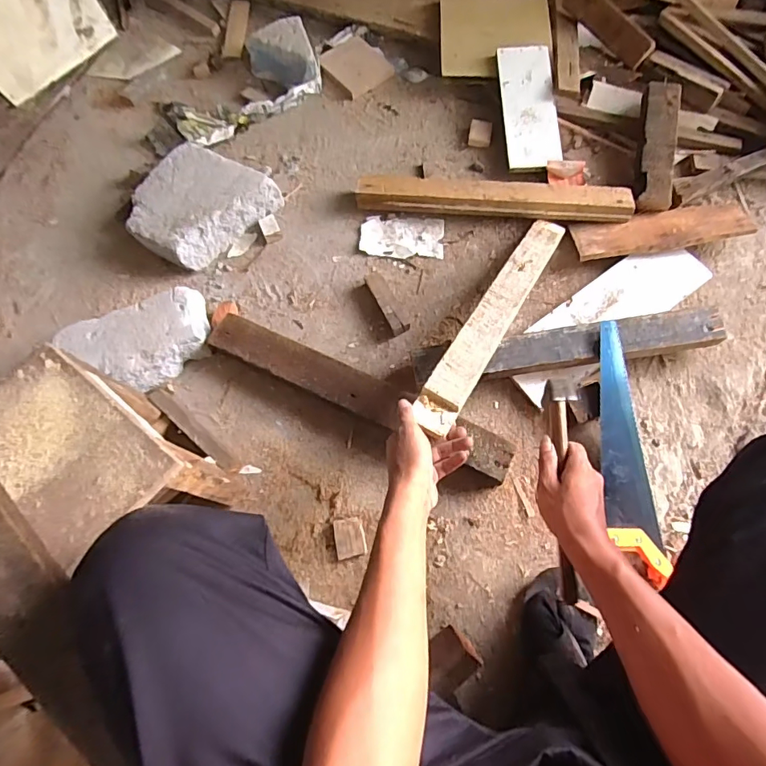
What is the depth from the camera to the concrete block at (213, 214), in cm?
83.2
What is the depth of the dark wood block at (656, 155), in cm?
88.4
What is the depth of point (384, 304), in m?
0.788
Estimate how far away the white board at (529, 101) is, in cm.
92.6
